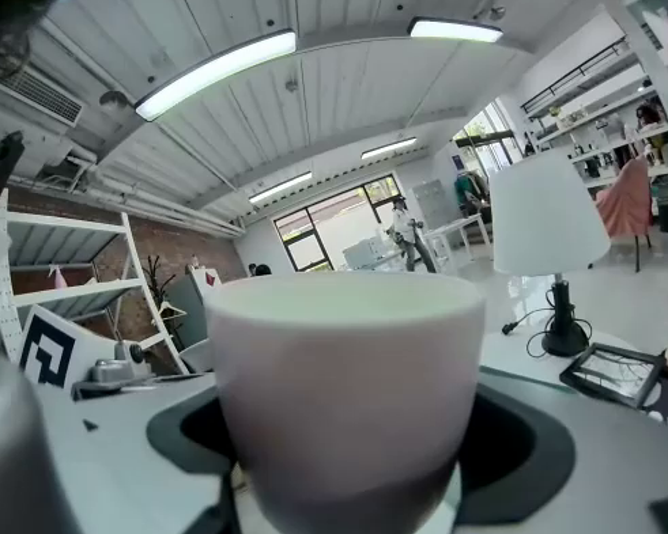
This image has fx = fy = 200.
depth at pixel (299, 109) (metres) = 2.22
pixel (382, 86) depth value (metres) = 2.23
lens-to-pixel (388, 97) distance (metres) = 2.49
